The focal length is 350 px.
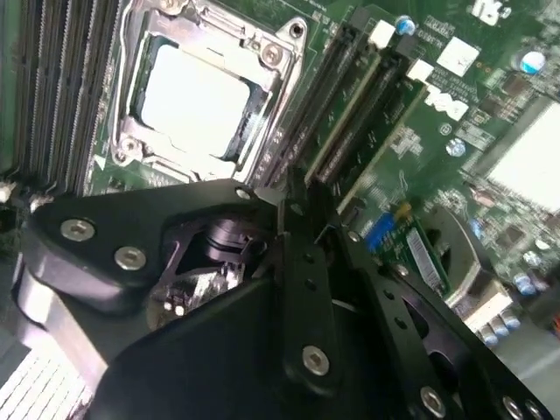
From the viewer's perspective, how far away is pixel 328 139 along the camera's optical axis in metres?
0.165

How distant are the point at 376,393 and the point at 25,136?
0.200 meters

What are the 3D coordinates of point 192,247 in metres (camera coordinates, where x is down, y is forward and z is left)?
(0.012, 0.106, 0.027)

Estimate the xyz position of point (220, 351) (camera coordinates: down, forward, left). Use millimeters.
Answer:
(28, 66, 11)

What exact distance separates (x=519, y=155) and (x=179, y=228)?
155 mm

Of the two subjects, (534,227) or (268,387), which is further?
(534,227)

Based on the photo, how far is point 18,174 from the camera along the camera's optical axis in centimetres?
18.6

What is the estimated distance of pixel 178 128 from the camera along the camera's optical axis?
165mm

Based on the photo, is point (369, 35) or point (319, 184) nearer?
point (369, 35)

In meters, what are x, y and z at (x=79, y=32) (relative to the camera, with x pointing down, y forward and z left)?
(-0.076, 0.150, 0.087)

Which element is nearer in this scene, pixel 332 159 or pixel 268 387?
pixel 268 387

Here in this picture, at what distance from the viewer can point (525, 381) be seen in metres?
0.208

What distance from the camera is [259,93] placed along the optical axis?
0.508ft

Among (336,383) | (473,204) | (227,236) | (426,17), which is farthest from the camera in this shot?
(473,204)

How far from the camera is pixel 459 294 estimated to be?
0.124m

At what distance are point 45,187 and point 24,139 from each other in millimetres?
27

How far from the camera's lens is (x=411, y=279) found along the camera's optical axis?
0.118m

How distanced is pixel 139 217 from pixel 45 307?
0.089 ft

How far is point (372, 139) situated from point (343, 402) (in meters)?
0.112

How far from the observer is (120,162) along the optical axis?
0.184m

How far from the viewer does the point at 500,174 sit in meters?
0.164

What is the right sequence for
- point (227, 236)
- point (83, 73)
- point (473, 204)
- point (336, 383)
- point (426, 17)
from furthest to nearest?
point (473, 204), point (83, 73), point (426, 17), point (227, 236), point (336, 383)

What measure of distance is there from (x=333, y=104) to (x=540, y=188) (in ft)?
0.357
